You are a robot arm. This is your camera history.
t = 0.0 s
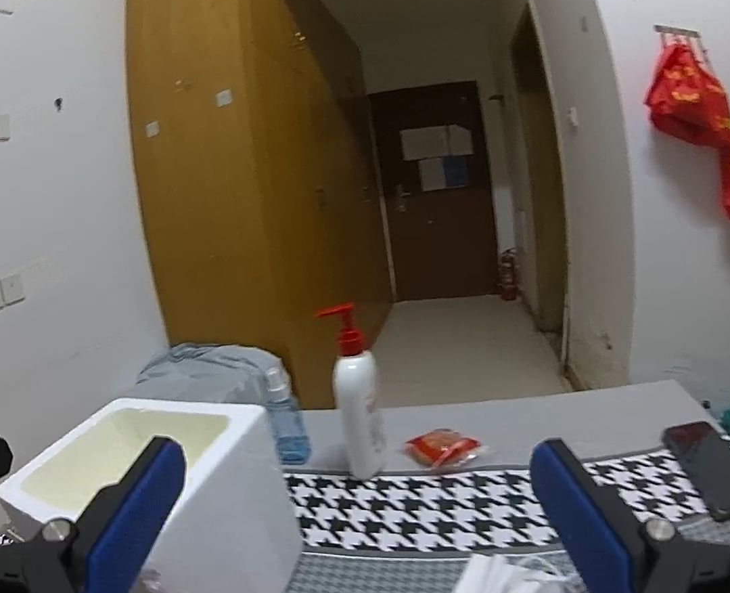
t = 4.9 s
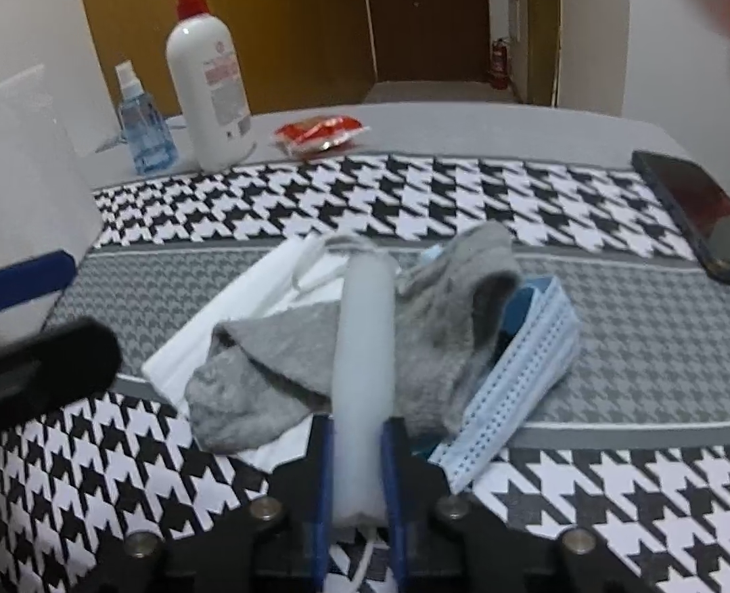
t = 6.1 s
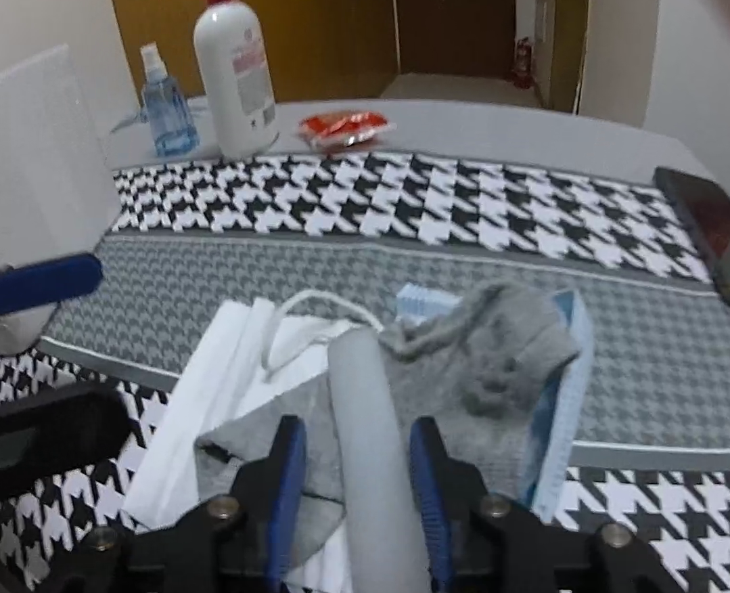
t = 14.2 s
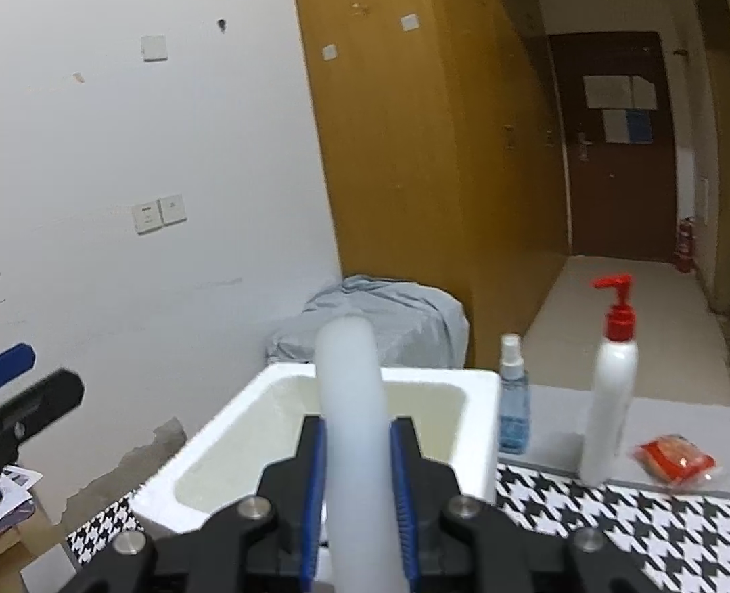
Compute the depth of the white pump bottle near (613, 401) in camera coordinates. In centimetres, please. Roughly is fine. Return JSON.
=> {"estimate_cm": 29}
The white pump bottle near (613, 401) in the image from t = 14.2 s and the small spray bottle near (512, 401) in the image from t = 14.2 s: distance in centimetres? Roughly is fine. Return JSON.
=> {"estimate_cm": 12}
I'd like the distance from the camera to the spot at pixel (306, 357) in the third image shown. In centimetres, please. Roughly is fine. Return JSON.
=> {"estimate_cm": 18}
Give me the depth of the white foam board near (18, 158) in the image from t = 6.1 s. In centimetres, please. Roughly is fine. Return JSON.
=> {"estimate_cm": 18}
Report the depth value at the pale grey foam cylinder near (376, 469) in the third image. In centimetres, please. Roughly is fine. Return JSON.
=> {"estimate_cm": 12}
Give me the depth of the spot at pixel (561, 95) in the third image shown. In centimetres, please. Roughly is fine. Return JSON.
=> {"estimate_cm": 222}
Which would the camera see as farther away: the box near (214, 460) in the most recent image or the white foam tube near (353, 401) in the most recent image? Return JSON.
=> {"estimate": "box"}
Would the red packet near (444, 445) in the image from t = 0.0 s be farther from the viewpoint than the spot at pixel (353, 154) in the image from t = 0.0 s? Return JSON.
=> {"estimate": false}
